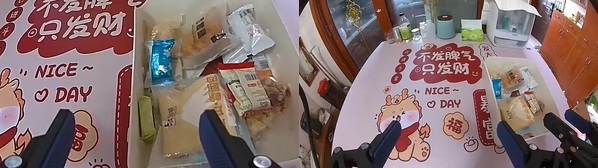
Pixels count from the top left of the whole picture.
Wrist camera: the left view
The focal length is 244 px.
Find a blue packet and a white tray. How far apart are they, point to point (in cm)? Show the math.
Blue packet: at (162, 61), depth ~ 38.2 cm
White tray: at (298, 128), depth ~ 28.5 cm
Gap in the image plane ~ 21.7 cm
Depth gap = 38.2 - 28.5 = 9.7 cm
Total distance = sqrt(gap in the image plane**2 + depth gap**2) = sqrt(21.7**2 + 9.7**2) = 23.8 cm
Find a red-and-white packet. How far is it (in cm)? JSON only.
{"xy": [246, 90], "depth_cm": 29.4}
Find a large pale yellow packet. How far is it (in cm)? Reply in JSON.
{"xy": [178, 122], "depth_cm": 28.5}
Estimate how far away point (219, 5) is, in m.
0.434
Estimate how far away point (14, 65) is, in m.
0.491
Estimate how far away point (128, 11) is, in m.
0.542
